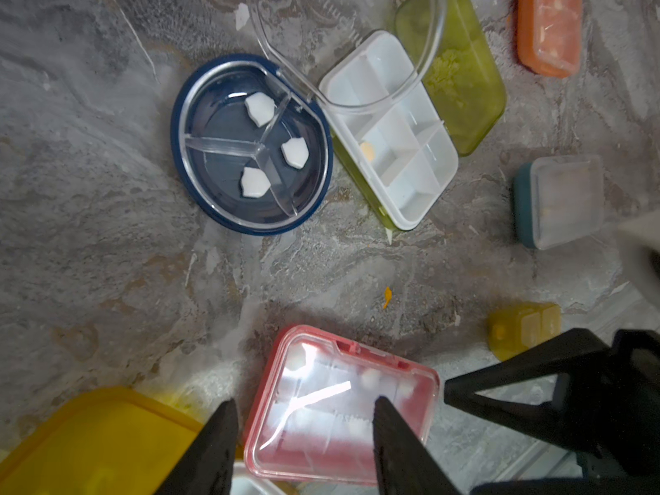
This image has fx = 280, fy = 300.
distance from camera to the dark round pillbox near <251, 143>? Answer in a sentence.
The dark round pillbox near <251, 143> appears at a camera distance of 12.9 centimetres.
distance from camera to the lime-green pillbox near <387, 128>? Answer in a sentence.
The lime-green pillbox near <387, 128> appears at a camera distance of 15.9 centimetres.
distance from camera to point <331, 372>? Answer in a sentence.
Point <331, 372> appears at a camera distance of 14.8 centimetres.
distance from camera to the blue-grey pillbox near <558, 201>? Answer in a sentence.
The blue-grey pillbox near <558, 201> appears at a camera distance of 24.0 centimetres.
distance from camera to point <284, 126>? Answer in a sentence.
Point <284, 126> appears at a camera distance of 13.7 centimetres.
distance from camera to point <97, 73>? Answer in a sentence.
Point <97, 73> appears at a camera distance of 10.4 centimetres.
